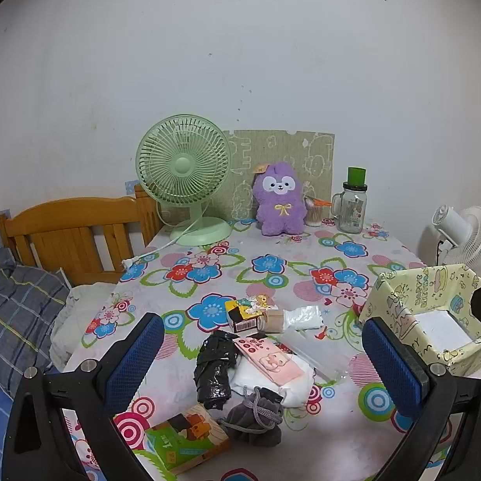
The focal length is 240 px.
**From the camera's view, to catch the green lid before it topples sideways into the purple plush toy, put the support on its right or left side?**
left

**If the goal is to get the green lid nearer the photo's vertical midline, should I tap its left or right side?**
right

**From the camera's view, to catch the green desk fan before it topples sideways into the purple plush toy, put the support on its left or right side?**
right

